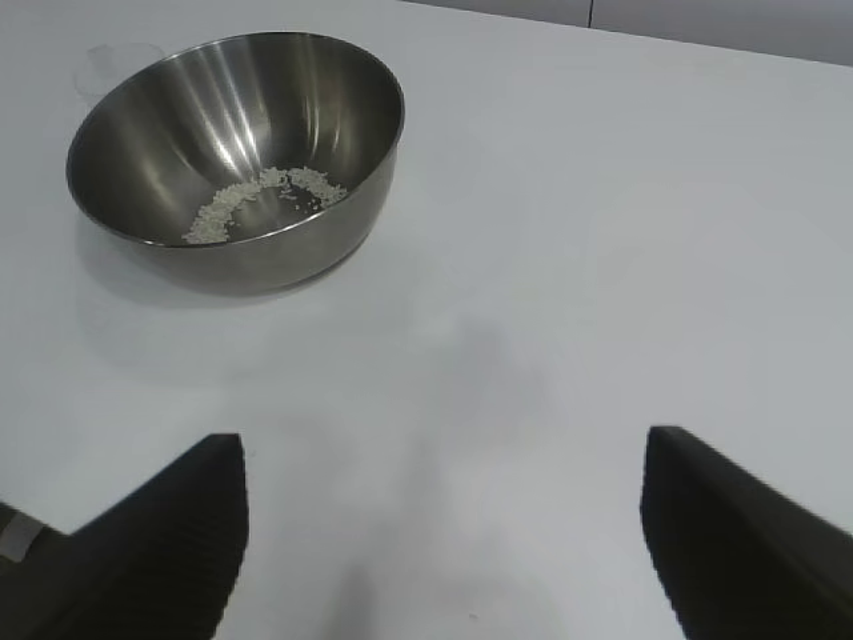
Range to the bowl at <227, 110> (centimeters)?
50.2 cm
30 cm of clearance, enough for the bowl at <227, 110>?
yes
